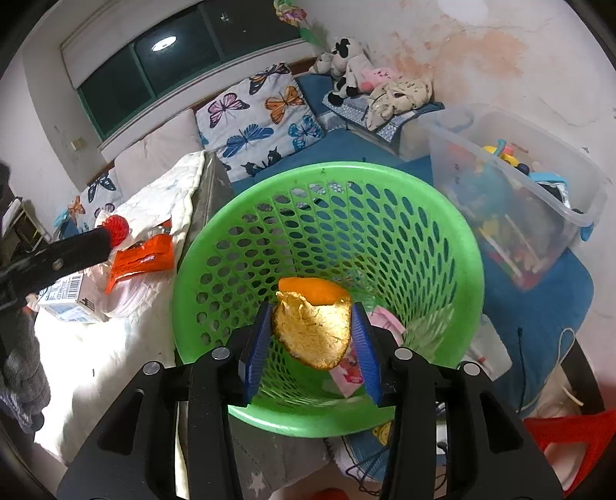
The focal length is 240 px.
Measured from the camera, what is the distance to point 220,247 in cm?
25.2

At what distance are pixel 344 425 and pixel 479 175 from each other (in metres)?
0.473

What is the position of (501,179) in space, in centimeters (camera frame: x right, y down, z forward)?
(34.2, -12.4, 31.0)

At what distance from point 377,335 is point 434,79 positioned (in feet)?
3.175

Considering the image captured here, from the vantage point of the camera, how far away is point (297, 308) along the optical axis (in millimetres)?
118

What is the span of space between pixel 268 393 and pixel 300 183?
23.2cm

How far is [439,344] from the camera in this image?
13.6 cm

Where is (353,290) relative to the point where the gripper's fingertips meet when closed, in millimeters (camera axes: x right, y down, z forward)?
(76, 38, 280)

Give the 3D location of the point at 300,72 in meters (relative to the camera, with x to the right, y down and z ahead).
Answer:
(-0.052, -1.013, 1.090)

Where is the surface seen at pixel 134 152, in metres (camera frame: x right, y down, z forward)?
(-0.976, -0.531, 0.971)

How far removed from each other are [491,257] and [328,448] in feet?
1.713

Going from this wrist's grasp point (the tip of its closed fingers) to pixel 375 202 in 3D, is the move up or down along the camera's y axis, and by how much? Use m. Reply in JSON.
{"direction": "up", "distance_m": 0.091}

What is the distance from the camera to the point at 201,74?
142.4 cm

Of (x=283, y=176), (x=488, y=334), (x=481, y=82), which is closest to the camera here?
(x=283, y=176)

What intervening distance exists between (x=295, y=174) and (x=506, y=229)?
0.417m

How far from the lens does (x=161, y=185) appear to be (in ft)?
1.610

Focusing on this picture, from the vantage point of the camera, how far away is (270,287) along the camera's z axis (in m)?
0.340

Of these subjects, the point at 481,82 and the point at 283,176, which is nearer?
the point at 283,176

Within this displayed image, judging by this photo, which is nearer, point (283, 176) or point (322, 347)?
point (322, 347)

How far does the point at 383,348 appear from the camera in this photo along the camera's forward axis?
8.3 centimetres

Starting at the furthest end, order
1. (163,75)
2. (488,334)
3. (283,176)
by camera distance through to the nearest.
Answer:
(163,75) > (488,334) > (283,176)

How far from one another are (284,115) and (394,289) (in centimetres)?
103.7

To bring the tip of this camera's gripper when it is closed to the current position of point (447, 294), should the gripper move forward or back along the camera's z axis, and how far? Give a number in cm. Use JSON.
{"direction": "forward", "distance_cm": 4.5}

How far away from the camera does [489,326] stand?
1.114ft

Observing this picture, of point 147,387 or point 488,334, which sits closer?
point 147,387

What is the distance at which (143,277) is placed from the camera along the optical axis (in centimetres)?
24.0

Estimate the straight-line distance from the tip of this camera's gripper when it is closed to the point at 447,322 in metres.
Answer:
0.104
